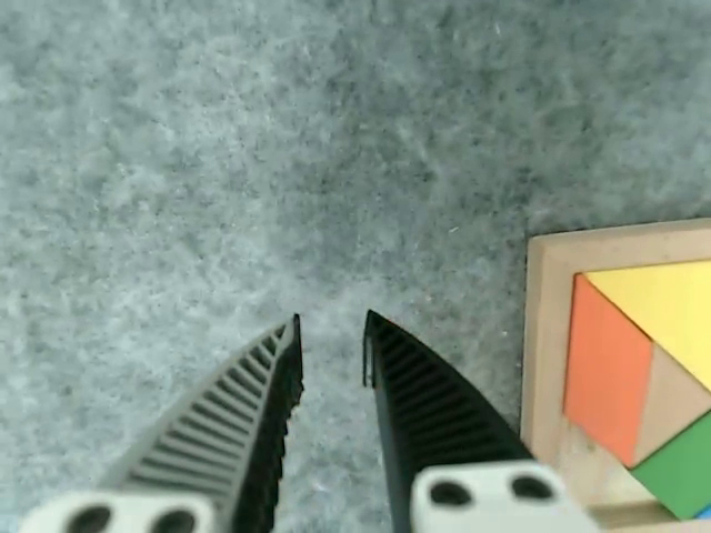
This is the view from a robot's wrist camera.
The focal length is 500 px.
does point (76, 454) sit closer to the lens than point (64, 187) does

no

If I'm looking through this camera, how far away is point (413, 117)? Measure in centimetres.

13.2

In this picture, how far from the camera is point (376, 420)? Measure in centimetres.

16.6

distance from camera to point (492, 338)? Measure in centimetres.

15.7

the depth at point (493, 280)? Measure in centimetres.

15.0

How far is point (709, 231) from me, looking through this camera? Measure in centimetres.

13.8

